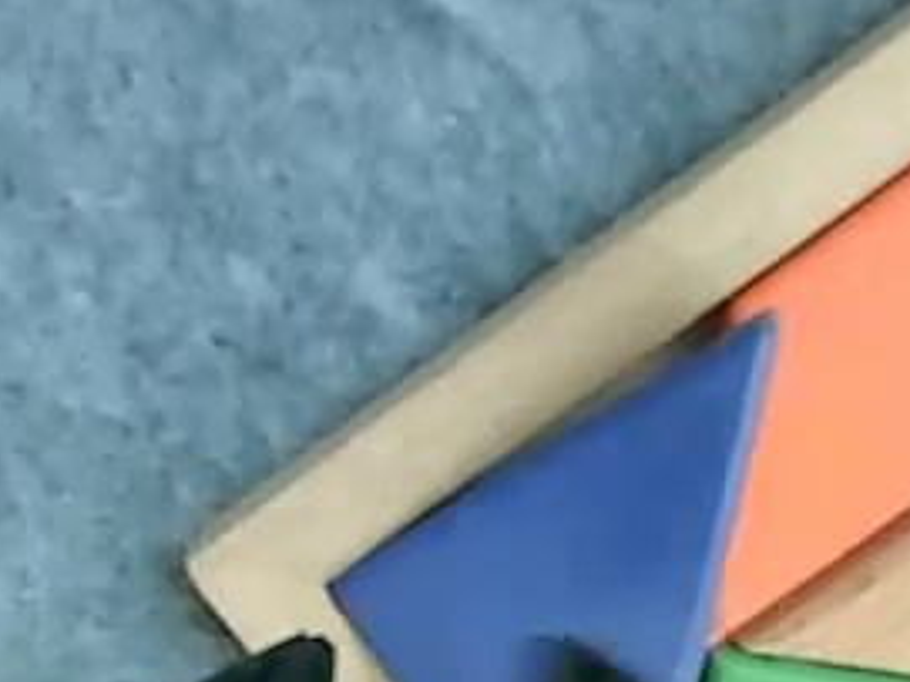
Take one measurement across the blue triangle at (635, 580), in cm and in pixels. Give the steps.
Real size ≈ 2.7 cm
Edge pixels: (541, 443), (701, 675)
Size in pixels = √((701 - 541)² + (675 - 443)²) = 282 px
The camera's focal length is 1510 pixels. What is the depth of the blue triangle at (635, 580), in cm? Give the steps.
Distance = focal length × real size / size in pixels = 1510 × 2.7 / 282 = 14.5 cm
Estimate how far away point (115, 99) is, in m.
0.14
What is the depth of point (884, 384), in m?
0.14
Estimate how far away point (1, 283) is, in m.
0.14
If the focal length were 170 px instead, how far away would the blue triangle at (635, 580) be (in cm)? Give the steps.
Distance = focal length × real size / size in pixels = 170 × 2.7 / 282 = 1.6 cm
